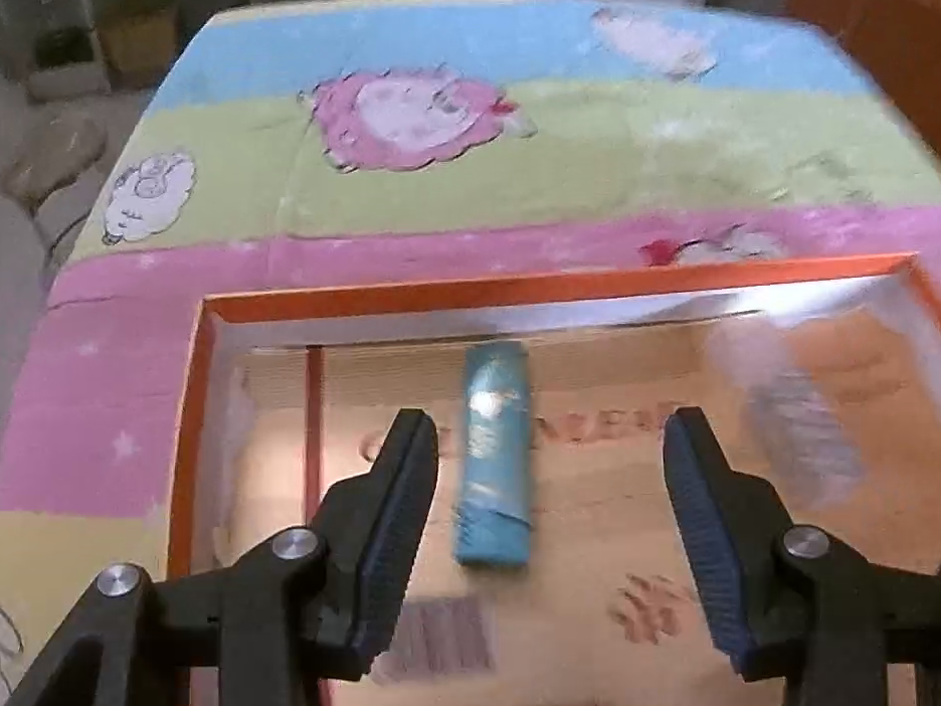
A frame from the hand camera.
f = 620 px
the blue tube distance from lens ... 18.6 centimetres.
gripper opening for the blue tube ... 2.1 centimetres.
